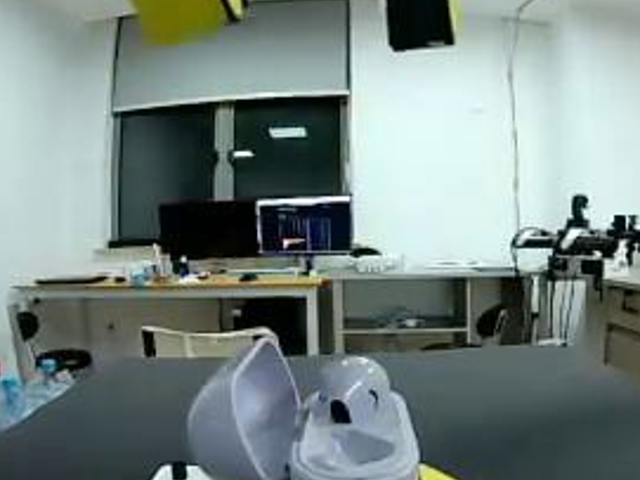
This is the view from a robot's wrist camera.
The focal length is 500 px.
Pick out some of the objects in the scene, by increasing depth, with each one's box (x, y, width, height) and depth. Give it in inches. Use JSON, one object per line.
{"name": "office chair", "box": [139, 326, 137, 33], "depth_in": 57.9}
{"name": "wooden desk", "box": [9, 274, 317, 81], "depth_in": 89.5}
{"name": "computer monitor", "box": [158, 201, 99, 59], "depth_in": 103.3}
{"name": "computer monitor", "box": [257, 196, 95, 59], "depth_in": 105.3}

